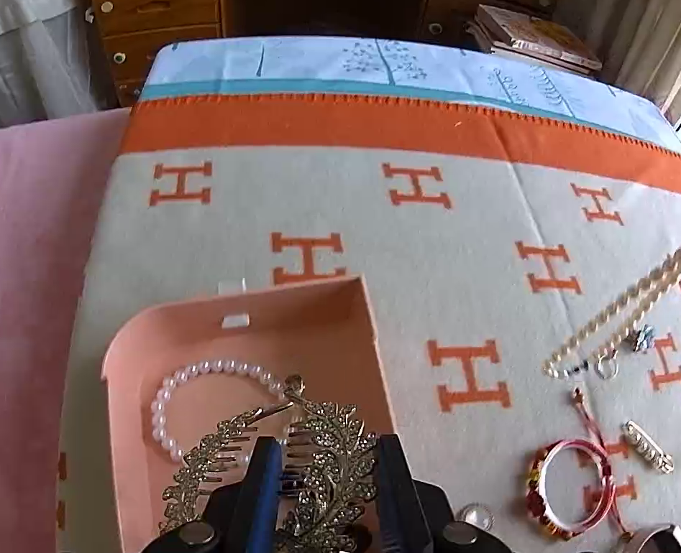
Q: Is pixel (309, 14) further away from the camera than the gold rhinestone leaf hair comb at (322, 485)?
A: Yes.
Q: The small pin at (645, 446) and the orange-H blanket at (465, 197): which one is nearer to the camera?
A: small pin
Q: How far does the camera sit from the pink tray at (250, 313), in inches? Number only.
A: 8.8
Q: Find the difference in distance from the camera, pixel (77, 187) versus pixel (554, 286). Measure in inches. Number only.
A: 6.7
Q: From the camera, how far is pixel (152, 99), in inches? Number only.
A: 14.3
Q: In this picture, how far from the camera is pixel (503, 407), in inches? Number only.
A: 9.4
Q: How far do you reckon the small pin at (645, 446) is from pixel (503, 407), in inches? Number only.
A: 4.5
